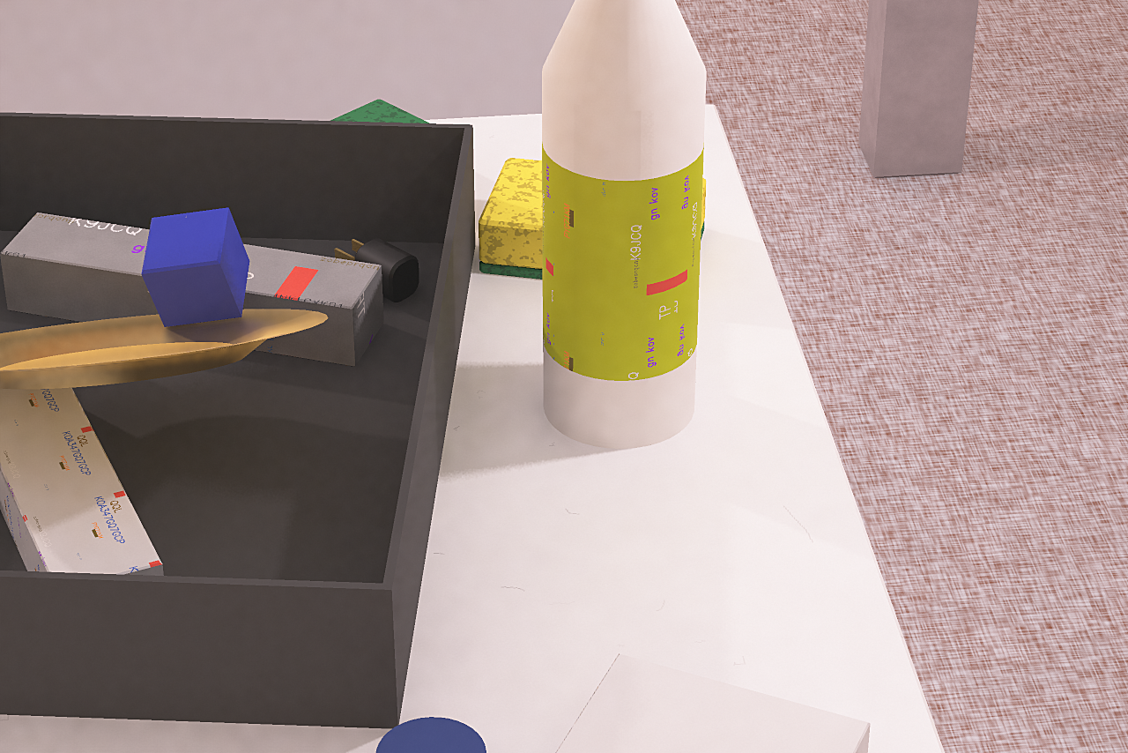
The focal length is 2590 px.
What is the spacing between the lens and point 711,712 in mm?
1068

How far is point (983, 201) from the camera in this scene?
288.2cm

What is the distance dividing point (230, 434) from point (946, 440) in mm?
1338

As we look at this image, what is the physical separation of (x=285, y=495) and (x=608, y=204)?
208 mm

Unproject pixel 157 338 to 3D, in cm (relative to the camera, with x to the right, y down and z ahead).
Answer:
(-19.8, -1.9, 126.2)

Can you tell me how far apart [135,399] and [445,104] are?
1.915 feet

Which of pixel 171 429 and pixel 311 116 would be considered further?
pixel 311 116

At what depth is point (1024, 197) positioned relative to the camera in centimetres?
289.0

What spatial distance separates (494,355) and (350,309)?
0.272ft

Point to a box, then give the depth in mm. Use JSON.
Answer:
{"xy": [114, 287], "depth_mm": 1336}

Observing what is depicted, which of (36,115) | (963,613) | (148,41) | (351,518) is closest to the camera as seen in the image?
(351,518)

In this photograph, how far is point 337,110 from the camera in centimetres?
181.9

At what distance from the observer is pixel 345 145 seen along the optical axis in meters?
1.392

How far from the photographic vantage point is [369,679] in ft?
3.545

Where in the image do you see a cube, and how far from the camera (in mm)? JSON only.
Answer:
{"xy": [196, 267], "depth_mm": 1240}

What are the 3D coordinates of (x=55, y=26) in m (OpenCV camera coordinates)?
(-0.346, -0.238, 1.759)

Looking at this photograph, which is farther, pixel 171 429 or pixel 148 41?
pixel 148 41

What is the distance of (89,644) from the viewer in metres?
1.078

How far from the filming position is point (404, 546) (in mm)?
1096
